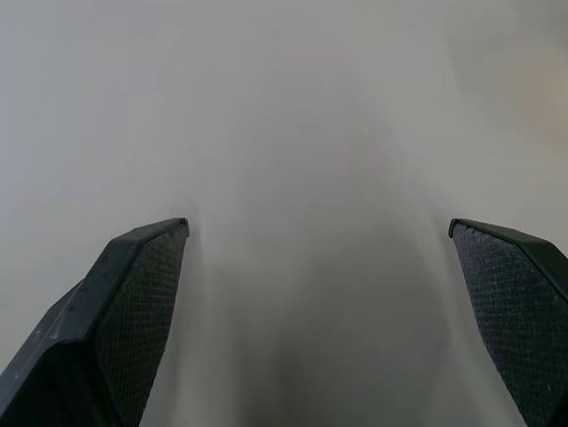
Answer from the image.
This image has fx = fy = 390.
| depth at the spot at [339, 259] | 10.7 centimeters |
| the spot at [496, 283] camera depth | 8.1 centimeters |
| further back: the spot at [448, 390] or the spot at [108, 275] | the spot at [448, 390] |
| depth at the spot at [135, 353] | 6.9 centimeters |
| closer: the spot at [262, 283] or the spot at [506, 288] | the spot at [506, 288] |
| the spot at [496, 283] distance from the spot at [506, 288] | 0.4 centimeters |
